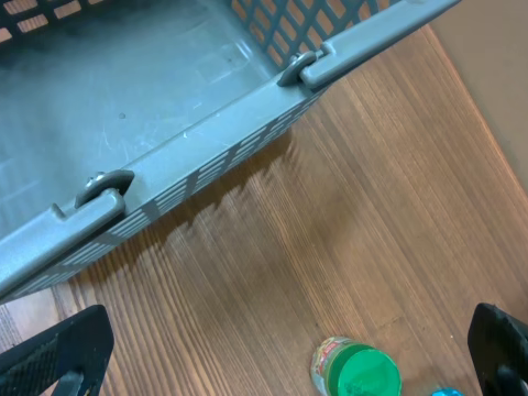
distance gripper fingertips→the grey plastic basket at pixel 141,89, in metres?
0.372 m
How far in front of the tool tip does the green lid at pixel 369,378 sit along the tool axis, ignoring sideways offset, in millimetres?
154 mm
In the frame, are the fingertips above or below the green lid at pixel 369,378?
Above
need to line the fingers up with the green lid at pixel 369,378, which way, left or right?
Right
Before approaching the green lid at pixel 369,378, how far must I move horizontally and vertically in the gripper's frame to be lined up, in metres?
0.073 m right; 0.227 m down
